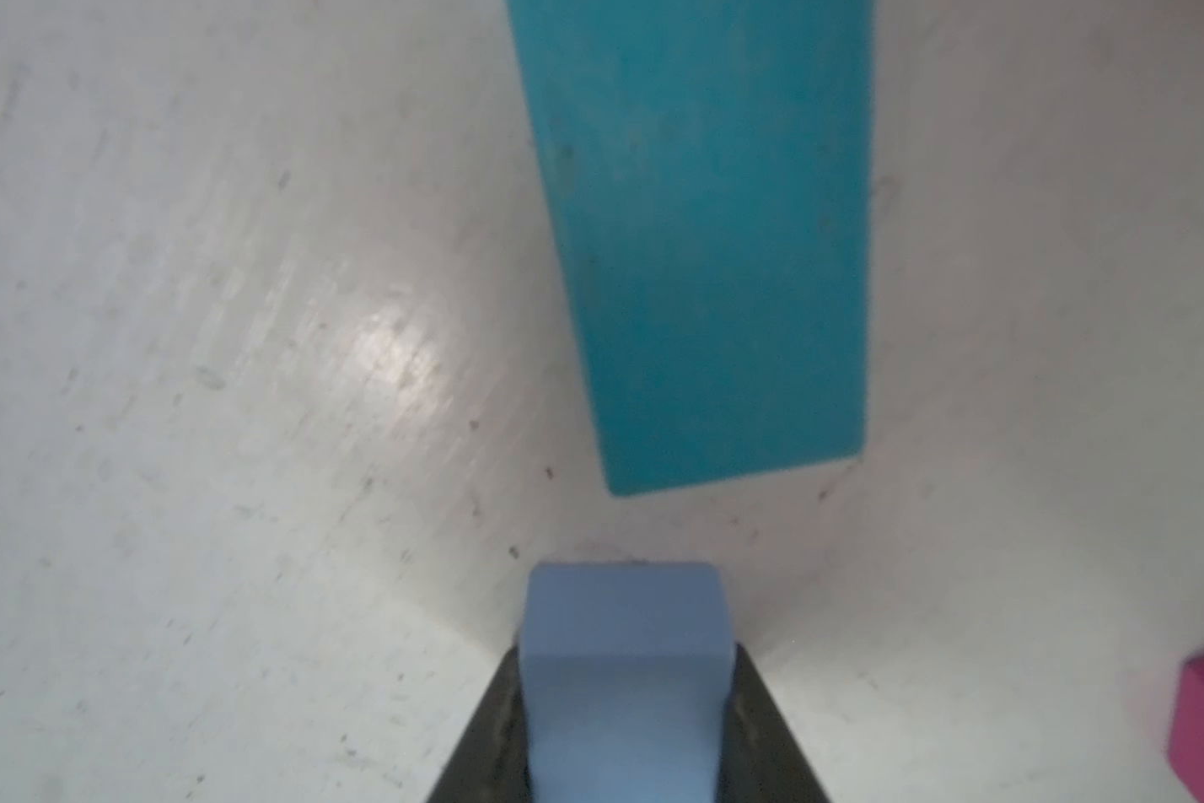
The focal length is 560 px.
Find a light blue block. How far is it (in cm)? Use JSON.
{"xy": [628, 628], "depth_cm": 7.5}
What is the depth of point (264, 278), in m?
0.07
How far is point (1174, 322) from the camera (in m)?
0.07
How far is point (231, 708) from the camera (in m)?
0.10
